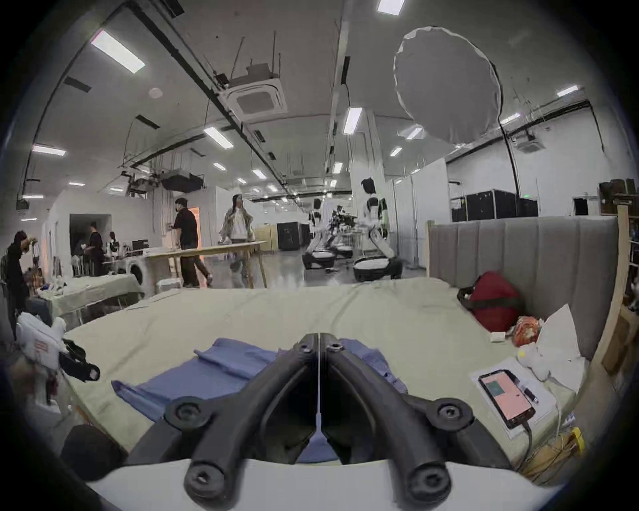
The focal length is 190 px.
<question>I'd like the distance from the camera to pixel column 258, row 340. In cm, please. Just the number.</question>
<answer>56.8</answer>
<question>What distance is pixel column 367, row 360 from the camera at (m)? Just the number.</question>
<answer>0.399</answer>
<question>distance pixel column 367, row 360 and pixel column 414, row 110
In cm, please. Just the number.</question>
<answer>160.2</answer>
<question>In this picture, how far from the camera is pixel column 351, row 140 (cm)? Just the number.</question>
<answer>569.7</answer>
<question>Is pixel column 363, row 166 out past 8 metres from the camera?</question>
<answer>Nope</answer>
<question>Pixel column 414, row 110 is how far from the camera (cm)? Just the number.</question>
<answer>102.4</answer>
